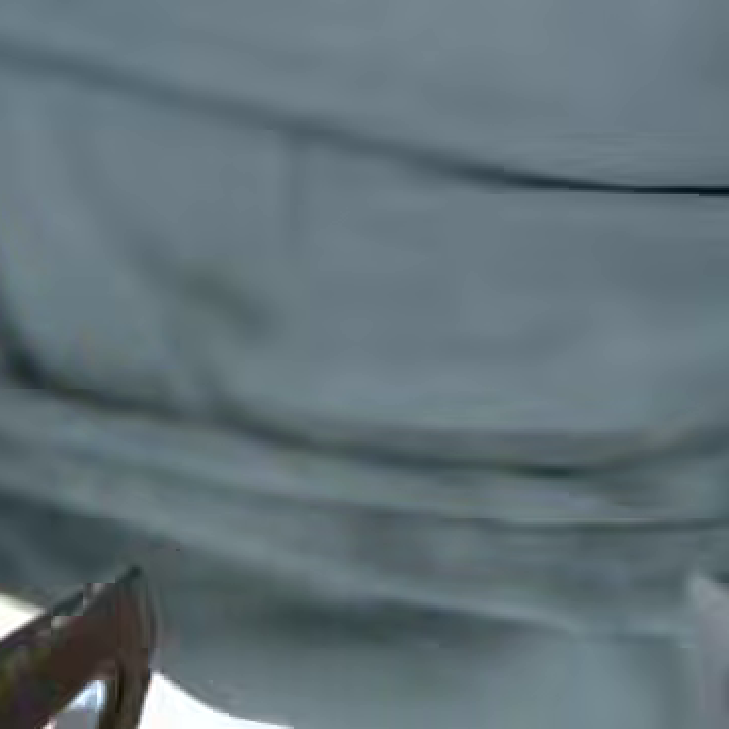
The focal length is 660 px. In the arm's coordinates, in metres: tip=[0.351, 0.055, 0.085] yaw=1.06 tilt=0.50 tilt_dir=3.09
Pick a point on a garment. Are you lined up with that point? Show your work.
Garment: at (436, 316)
Where the gripper would land: (514, 488)
Offset right in the image: about -0.023 m
Offset up in the image: about 0.050 m
Image right, in the arm's axes = (cos(yaw), sin(yaw)) = (cos(1.06), sin(1.06)) = (0.489, 0.872)
Image up, in the arm's axes = (-sin(yaw), cos(yaw)) = (-0.872, 0.489)
Move = offset right * image right + offset up * image up = -0.023 * (0.489, 0.872) + 0.050 * (-0.872, 0.489) = (-0.055, 0.004) m
Target = tip + move = (0.351, 0.055) + (-0.055, 0.004) = (0.296, 0.059) m
Distance to move = sqrt((-0.055)^2 + 0.004^2) = 0.055 m
Lined up (within 0.02 m)? 0.055 >= 0.02, so no
